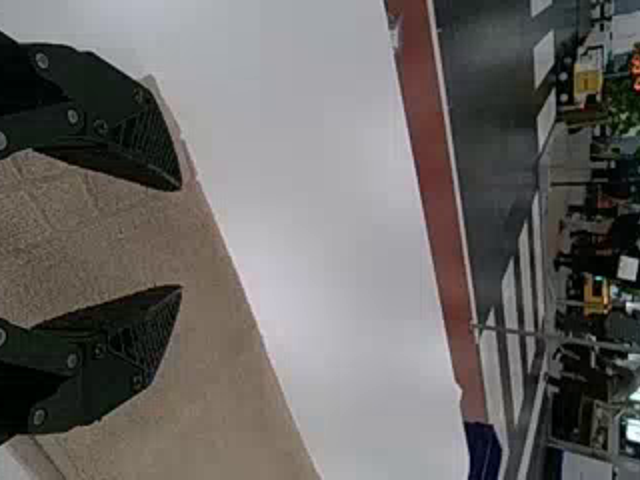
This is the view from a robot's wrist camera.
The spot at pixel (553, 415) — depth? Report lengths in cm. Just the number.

795.4

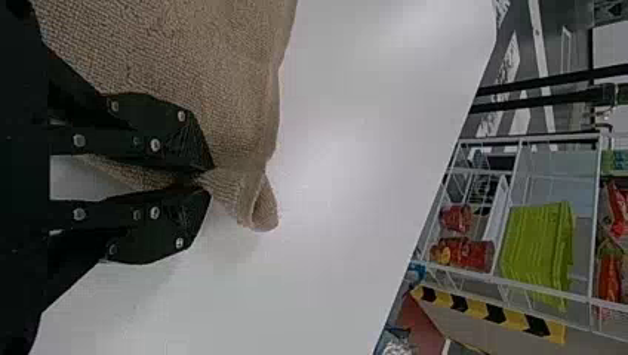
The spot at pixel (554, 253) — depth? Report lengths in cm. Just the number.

111.3

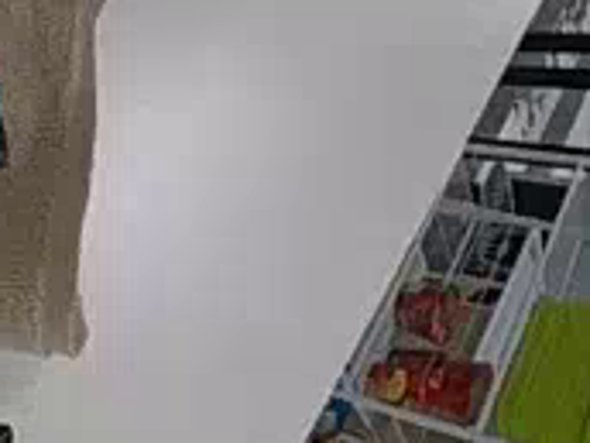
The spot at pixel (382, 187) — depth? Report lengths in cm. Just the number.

51.1

